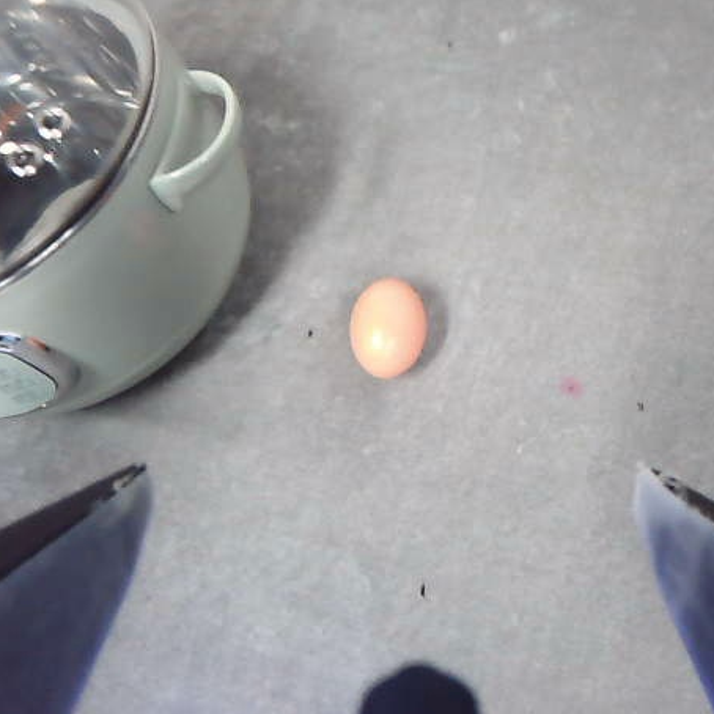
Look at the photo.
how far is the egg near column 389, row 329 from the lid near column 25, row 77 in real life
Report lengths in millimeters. 258
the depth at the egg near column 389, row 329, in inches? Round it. 15
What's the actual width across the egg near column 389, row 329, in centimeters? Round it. 4
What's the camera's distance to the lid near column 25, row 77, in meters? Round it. 0.41
